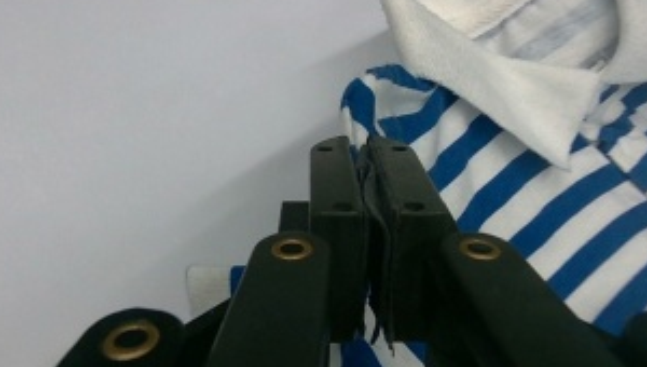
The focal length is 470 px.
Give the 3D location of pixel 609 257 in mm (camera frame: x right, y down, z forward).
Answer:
(99, 26, 161)

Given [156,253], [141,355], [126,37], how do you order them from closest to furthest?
[141,355]
[156,253]
[126,37]

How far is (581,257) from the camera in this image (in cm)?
16.0

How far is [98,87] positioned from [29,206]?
5.3 cm

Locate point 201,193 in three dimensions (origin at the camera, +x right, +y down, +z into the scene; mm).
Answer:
(-43, 4, 166)

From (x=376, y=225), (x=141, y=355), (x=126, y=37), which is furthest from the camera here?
(x=126, y=37)

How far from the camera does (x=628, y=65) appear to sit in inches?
6.57

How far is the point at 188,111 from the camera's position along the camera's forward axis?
18.2 cm

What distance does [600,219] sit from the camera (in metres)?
0.17

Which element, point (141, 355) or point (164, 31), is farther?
point (164, 31)

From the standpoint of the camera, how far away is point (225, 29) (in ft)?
0.67

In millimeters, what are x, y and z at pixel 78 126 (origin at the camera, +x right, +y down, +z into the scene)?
(-92, -21, 175)

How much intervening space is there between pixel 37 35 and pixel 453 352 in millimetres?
205

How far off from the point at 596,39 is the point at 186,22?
163 mm

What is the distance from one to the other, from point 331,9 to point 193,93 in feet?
0.24

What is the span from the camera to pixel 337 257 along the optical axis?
85 millimetres

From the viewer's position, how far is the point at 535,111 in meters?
0.16

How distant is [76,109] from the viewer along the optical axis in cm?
17.9

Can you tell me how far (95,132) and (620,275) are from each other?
0.19 meters

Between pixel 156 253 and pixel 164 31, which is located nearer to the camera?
pixel 156 253

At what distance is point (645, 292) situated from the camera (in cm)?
15.6

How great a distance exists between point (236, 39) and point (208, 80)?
24 millimetres

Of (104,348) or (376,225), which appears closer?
(104,348)
